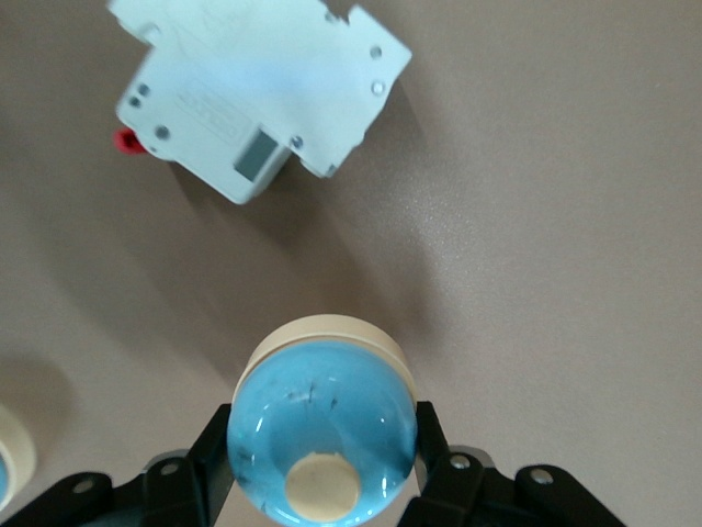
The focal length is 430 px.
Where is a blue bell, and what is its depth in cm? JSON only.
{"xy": [321, 429], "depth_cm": 11.4}
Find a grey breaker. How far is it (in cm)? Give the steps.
Pixel: (253, 94)
Opposite edges: (119, 102), (385, 102)
Span in the image = 385 - 119 = 266 px
True span ~ 7.5 cm
Distance from the camera = focal length * true span / span in the image = 430 * 7.5 / 266 = 12.1 cm
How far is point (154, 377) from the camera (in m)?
0.183
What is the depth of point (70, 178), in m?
0.159
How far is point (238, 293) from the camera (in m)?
0.173
